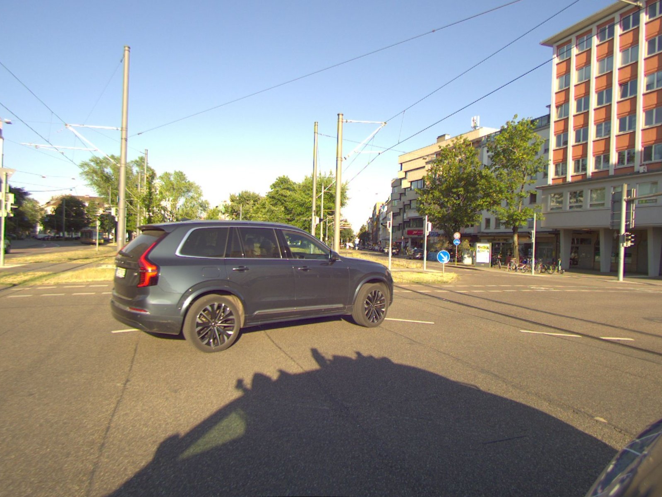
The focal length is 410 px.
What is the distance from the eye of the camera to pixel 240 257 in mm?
5772

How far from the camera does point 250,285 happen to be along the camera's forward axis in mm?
5714

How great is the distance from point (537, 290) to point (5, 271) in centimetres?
2048

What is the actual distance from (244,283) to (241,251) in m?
0.48

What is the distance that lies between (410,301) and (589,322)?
12.3 feet

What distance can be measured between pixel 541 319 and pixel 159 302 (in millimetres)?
7522

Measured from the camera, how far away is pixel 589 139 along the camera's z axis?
39534mm

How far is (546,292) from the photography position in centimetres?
1405

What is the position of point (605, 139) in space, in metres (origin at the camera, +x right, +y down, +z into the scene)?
(24.42, -9.37, 38.21)

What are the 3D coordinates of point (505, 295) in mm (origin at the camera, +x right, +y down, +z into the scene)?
(5333, 1397, 12964)

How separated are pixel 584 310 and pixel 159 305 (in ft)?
32.6

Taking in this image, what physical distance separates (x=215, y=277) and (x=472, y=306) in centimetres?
720

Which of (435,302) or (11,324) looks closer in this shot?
(11,324)

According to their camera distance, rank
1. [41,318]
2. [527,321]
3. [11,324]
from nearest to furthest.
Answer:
[11,324], [41,318], [527,321]

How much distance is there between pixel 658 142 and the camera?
113 feet

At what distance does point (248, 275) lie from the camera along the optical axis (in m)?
5.70

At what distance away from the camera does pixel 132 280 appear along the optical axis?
4880 mm

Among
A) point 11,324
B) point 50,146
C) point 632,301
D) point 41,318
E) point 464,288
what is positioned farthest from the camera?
point 50,146

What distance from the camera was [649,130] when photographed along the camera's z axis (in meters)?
34.8

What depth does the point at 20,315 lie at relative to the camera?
289 inches

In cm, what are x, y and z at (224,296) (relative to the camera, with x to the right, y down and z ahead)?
(-151, 66, 574)

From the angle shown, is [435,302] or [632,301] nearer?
[435,302]

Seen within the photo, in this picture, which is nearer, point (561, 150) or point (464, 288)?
point (464, 288)
